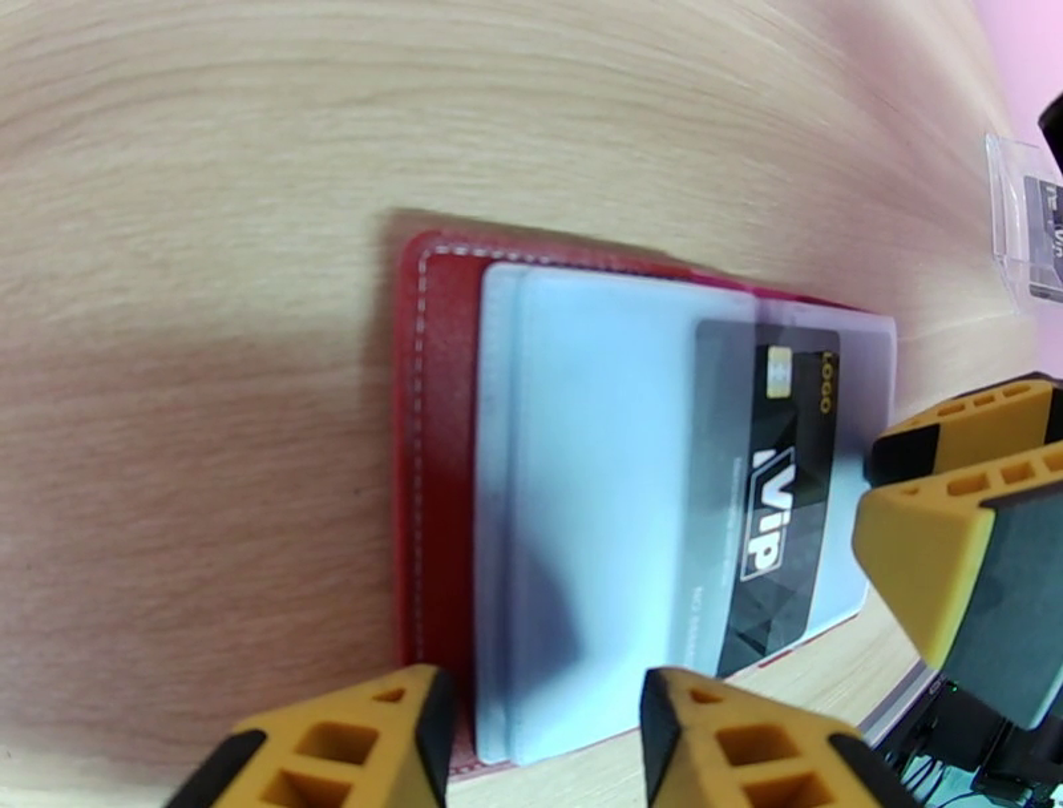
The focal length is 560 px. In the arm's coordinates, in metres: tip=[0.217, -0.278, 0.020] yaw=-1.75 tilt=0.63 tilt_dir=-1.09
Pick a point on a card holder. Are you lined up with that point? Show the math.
Card holder: pixel (439, 465)
Spot straight below the gripper: (533, 676)
Gap right in the picture ~ -0.016 m
Gap up in the picture ~ 0.041 m
Picture right, in the arm's axes = (cos(yaw), sin(yaw)) = (cos(-1.75), sin(-1.75)) = (-0.178, -0.984)
Picture up, in the arm's axes = (-sin(yaw), cos(yaw)) = (0.984, -0.178)
Move = gap right * picture right + gap up * picture up = -0.016 * (-0.178, -0.984) + 0.041 * (0.984, -0.178) = (0.043, 0.008) m
New position = tip + move = (0.217, -0.278) + (0.043, 0.008) = (0.260, -0.270) m
Distance to move = sqrt(0.043**2 + 0.008**2) = 0.044 m
Lined up (within 0.02 m)? 0.044 >= 0.02, so no
